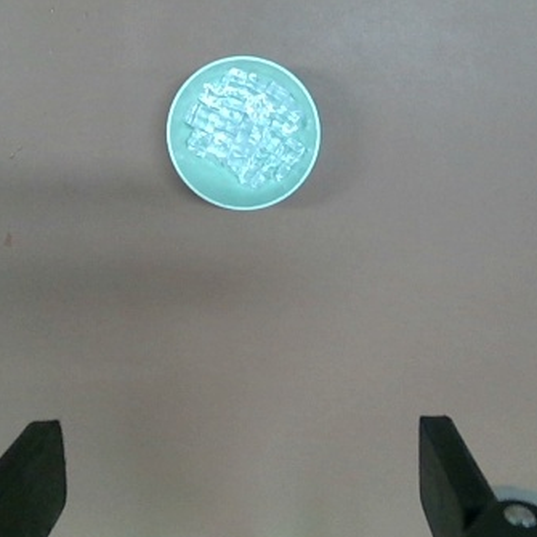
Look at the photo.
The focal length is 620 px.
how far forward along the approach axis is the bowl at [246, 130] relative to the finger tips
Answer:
41.7 centimeters.
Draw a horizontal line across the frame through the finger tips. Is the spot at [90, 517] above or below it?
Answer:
Below.
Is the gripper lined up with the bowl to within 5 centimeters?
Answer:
No.
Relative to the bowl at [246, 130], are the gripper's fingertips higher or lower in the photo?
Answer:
Lower.
